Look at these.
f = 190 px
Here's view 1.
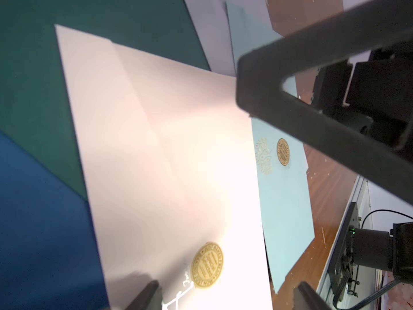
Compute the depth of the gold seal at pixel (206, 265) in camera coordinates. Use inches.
4 in
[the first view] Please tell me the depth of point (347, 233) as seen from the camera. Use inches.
12 in
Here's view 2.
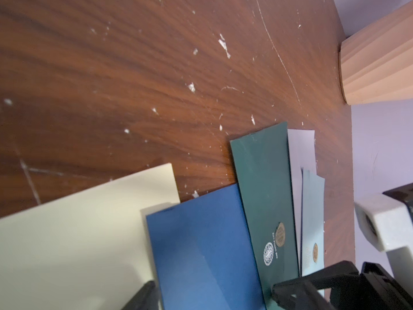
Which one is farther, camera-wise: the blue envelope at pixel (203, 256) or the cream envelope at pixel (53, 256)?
the blue envelope
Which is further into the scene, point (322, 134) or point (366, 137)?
point (366, 137)
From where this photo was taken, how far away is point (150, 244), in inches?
4 in
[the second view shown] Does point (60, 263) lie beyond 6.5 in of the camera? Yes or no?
no
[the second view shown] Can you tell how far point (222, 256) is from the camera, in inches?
5 in
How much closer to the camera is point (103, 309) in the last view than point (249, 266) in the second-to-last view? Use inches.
2 in
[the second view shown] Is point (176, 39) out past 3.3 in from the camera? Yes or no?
yes
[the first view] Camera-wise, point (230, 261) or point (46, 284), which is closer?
point (46, 284)
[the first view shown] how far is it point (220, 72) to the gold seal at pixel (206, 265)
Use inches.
5 in
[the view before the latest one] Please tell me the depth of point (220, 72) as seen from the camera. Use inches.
5 in
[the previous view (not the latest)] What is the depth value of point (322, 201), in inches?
10 in
